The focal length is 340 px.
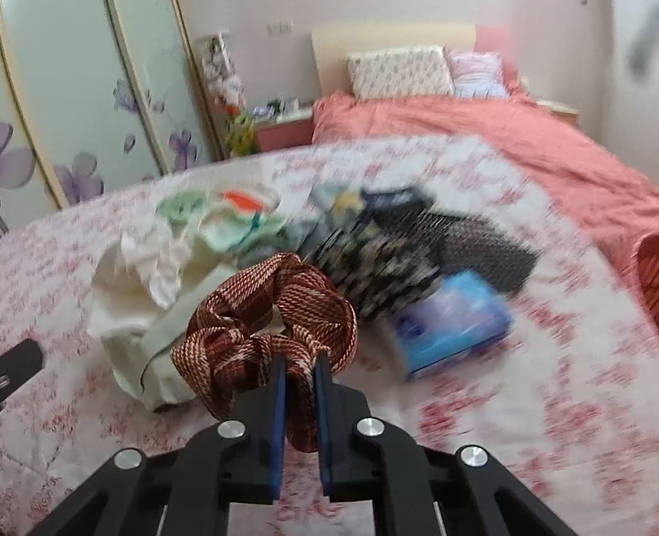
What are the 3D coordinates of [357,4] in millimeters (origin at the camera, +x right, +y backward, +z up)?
(247, -1844, 1878)

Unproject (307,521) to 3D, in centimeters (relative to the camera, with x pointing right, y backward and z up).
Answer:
(-0.8, -12.2, -11.6)

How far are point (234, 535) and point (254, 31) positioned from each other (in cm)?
265.1

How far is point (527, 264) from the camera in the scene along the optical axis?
0.787 ft

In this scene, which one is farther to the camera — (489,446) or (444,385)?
(444,385)

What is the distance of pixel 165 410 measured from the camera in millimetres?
176

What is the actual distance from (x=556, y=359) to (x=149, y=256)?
273mm

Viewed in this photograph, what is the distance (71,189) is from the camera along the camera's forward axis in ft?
3.303

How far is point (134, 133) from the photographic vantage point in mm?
1450

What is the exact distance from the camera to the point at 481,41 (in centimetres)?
186.6

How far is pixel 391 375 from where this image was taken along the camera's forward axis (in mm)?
183

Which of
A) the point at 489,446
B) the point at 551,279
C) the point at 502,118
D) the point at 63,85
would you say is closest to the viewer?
the point at 489,446

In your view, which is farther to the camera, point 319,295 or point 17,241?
point 17,241

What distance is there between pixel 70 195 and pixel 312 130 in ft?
4.952

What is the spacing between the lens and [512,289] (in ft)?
0.729

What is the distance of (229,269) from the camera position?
22.8 cm

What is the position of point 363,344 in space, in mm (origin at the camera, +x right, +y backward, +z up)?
(21, -204, -47)

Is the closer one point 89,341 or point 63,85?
point 89,341

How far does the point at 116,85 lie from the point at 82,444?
1.774 meters

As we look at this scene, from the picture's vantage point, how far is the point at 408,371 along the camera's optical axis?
0.170 meters

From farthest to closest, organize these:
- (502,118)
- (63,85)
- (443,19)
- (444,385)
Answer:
(443,19), (502,118), (63,85), (444,385)

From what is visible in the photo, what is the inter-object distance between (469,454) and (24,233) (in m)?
0.893

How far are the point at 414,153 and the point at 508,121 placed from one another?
1463mm
